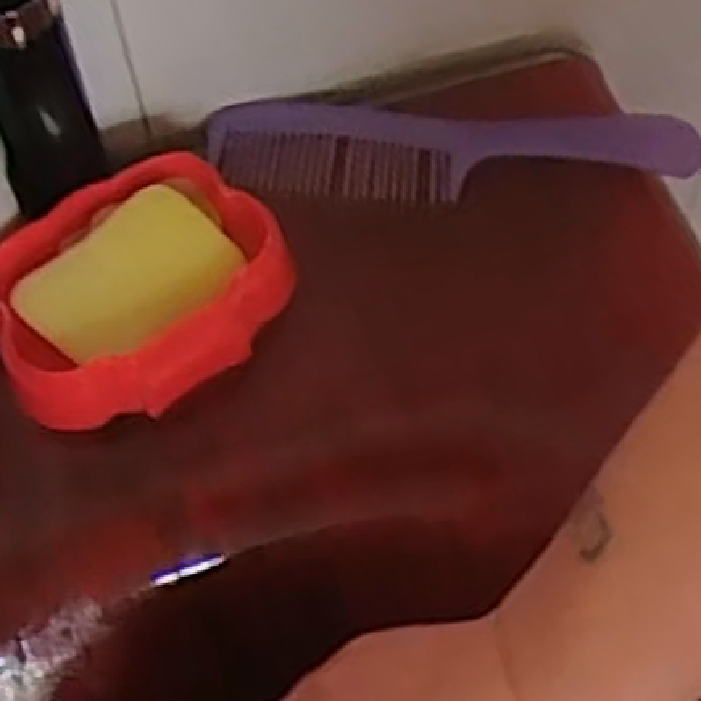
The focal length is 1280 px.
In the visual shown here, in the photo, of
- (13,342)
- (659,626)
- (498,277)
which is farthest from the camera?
(498,277)

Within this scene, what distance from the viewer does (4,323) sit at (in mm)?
486

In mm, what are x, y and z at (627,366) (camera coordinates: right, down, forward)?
(111, 7, 519)

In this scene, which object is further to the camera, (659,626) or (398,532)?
(398,532)

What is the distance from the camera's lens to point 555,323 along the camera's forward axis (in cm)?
52.5

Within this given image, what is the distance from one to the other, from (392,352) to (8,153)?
0.564ft

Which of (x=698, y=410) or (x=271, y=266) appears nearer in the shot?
(x=698, y=410)

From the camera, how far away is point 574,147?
552 millimetres

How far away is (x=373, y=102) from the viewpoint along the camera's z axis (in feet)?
1.864

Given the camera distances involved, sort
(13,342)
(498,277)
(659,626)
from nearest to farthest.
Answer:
(659,626)
(13,342)
(498,277)

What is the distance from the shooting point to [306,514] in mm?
504

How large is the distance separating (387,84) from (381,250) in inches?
3.43

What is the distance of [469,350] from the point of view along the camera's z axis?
0.526m

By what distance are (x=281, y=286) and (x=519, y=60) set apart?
0.173m

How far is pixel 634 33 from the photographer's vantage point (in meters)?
0.609

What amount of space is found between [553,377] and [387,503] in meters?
0.085

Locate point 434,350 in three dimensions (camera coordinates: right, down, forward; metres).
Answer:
(0.034, 0.000, 0.526)

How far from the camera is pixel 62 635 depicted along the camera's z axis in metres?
0.475

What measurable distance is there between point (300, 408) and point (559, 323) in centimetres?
11.1

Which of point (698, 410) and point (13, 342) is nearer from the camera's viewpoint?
point (698, 410)

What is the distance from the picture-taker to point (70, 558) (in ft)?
1.592

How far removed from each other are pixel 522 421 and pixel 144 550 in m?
0.159

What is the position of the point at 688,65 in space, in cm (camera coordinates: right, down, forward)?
(16.5, -13.9, 63.4)
